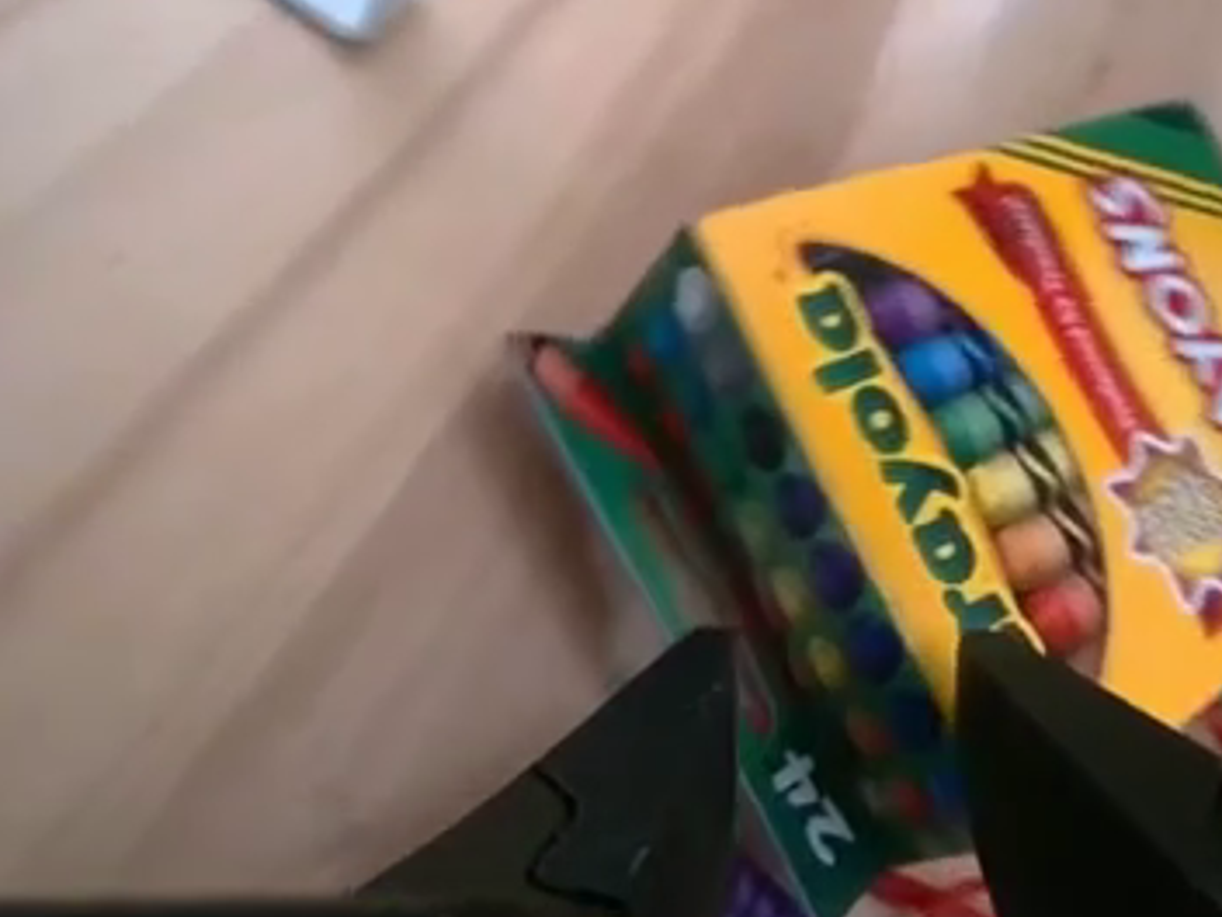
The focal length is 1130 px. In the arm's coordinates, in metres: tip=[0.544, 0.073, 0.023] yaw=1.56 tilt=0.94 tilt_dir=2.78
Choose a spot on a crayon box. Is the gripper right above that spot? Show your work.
Crayon box: at (973, 376)
Going straight down, the gripper lands at: (839, 697)
Offset right in the picture ≈ 0.012 m
Offset up in the picture ≈ 0.034 m
Picture right, in the arm's axes = (cos(yaw), sin(yaw)) = (cos(1.56), sin(1.56)) = (0.011, 1.000)
Picture up, in the arm's axes = (-sin(yaw), cos(yaw)) = (-1.000, 0.011)
Move = offset right · picture right + offset up · picture up = 0.012 · (0.011, 1.000) + 0.034 · (-1.000, 0.011) = (-0.034, 0.012) m
Target = tip + move = (0.544, 0.073) + (-0.034, 0.012) = (0.510, 0.085) m
Length of the move = √((-0.034)² + 0.012²) = 0.036 m
Lined up (within 0.02 m)? 0.036 ≥ 0.02, so no
